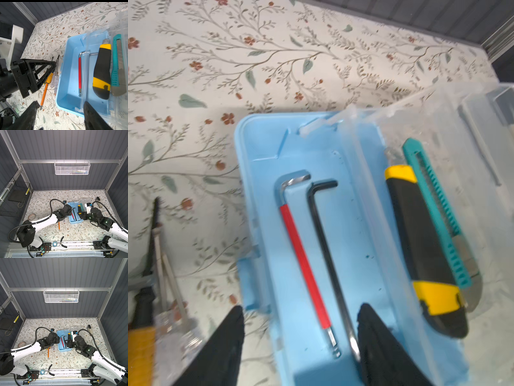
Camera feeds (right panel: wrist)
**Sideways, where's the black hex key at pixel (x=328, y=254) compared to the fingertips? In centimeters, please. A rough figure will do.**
3 right

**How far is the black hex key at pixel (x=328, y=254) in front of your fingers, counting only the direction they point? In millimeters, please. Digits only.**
130

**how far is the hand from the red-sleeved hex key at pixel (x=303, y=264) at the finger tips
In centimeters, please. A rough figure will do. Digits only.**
14

